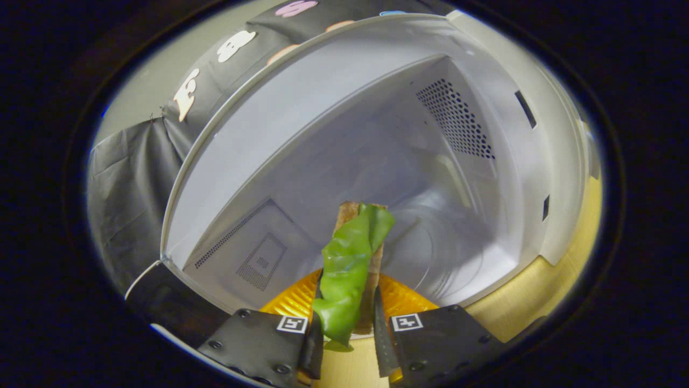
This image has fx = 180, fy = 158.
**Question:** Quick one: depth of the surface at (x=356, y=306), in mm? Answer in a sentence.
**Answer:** The camera sees the surface at (x=356, y=306) at a depth of 79 mm.

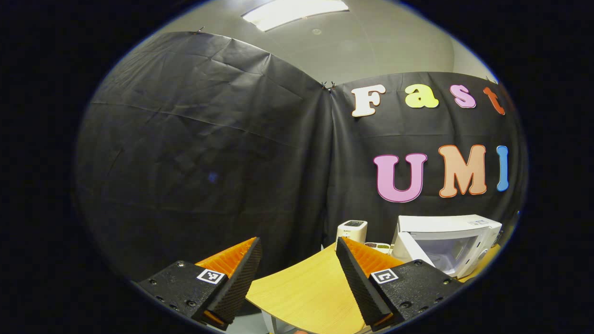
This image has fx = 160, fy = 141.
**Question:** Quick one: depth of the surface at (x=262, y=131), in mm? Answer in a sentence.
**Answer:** The camera sees the surface at (x=262, y=131) at a depth of 659 mm.

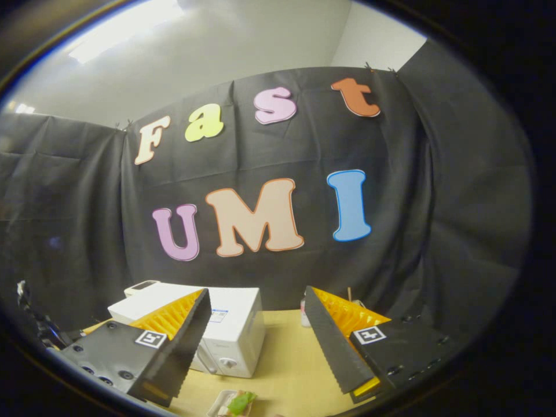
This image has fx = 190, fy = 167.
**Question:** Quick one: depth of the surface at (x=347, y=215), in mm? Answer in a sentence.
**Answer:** The camera sees the surface at (x=347, y=215) at a depth of 662 mm.

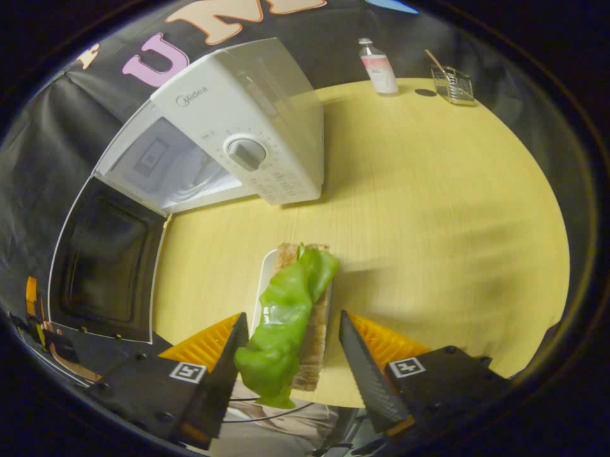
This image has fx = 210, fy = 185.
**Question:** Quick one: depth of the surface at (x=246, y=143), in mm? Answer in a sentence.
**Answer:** The camera sees the surface at (x=246, y=143) at a depth of 171 mm.

